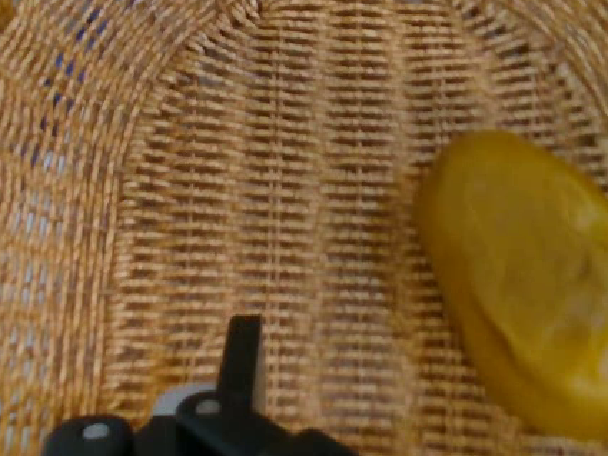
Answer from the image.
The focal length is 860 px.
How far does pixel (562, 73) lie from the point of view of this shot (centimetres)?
~30.6cm
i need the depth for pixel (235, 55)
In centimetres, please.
~30.8cm
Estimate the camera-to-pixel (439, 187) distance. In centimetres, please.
~25.1cm
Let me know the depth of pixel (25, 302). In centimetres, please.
~27.1cm
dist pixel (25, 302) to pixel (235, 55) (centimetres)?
~11.2cm
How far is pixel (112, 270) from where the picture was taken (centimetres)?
~28.7cm
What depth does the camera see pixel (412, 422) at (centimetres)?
~27.7cm
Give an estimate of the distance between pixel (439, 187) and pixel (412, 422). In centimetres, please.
~7.7cm
